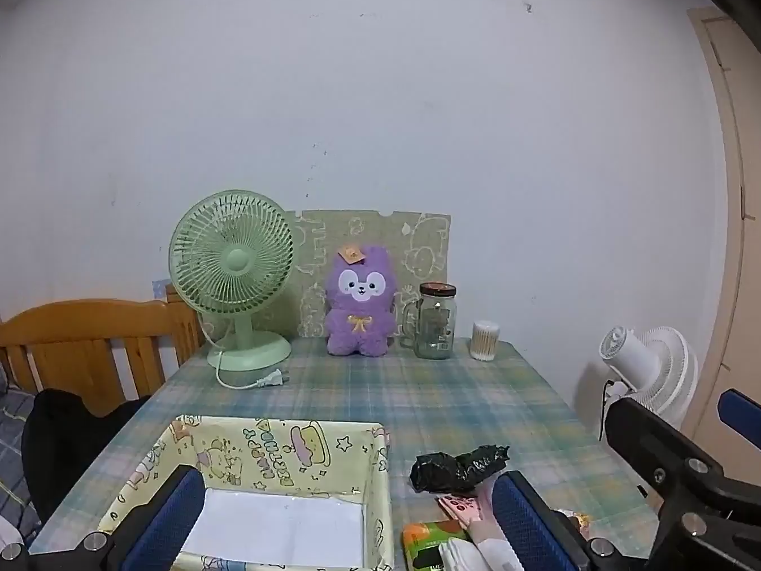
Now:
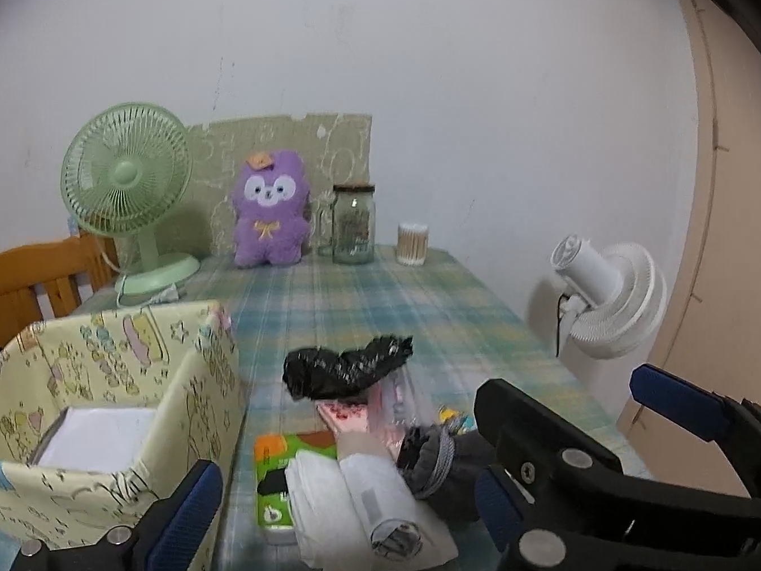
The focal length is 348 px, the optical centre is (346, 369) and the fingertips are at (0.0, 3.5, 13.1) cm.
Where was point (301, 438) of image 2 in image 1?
[438, 526]
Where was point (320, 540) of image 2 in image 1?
out of view
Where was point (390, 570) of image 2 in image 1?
out of view
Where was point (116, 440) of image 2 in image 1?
[271, 522]
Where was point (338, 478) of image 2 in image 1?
[478, 555]
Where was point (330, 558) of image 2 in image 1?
out of view
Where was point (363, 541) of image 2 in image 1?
out of view
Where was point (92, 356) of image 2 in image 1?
[252, 453]
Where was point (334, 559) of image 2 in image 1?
out of view
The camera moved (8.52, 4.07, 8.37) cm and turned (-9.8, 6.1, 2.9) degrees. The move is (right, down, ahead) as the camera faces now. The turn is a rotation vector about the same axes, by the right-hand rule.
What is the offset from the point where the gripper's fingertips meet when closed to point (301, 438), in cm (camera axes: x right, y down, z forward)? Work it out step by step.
In image 1: (438, 526)
Lens distortion: too large to triangulate
Estimated depth ~ 22.2 cm
Right of the camera = (x - centre x) * depth / focal length = (301 - 346) * 22.2 / 348 = -2.9 cm
Down from the camera = (y - centre y) * depth / focal length = (438 - 369) * 22.2 / 348 = 4.4 cm
From the fingertips = (right, down, depth) - fingertips = (-2.9, 4.4, 22.2) - (0.0, 3.5, 13.1) = (-2.9, 0.9, 9.1) cm
Between the fingers? no
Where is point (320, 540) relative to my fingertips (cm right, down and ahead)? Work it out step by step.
In image 1: out of view, so can't triangulate
Estimated depth ~ 13.5 cm
Right of the camera ~ -1.1 cm
Down from the camera ~ 7.3 cm
From the fingertips = (right, down, depth) - fingertips = (-1.1, 7.3, 13.5) - (0.0, 3.5, 13.1) = (-1.1, 3.8, 0.4) cm
Between the fingers? no
